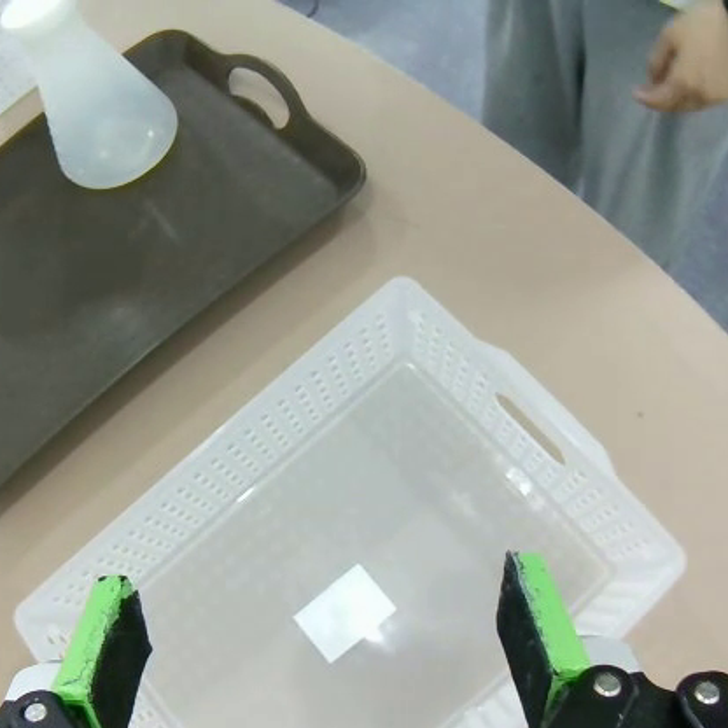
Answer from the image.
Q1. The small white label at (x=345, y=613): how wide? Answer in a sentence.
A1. My estimate is 5.1 cm.

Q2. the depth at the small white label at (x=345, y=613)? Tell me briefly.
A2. Estimated at 36.3 cm.

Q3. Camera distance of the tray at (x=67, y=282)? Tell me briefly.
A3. Close to 45.8 cm.

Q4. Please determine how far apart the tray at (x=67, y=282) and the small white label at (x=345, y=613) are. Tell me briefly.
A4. Somewhere around 32.1 cm.

